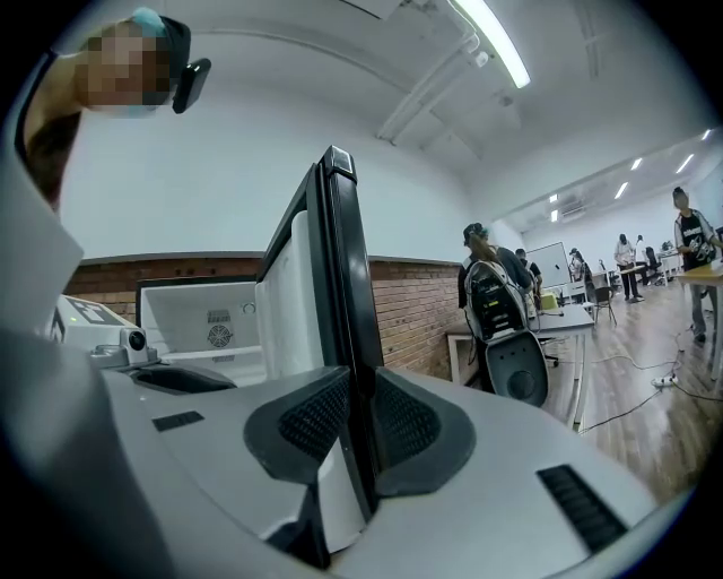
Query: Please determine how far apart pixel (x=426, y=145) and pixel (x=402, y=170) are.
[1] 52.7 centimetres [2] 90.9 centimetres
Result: [2]
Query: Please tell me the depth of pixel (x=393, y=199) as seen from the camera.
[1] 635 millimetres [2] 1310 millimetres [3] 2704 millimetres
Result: [2]
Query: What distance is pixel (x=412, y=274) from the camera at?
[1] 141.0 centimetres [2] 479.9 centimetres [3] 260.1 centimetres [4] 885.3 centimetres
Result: [1]
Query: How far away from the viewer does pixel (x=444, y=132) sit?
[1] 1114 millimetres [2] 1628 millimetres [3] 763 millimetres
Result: [2]
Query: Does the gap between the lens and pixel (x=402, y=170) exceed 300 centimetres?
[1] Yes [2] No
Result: [2]
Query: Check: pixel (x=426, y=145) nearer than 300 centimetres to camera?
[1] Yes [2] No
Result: [1]
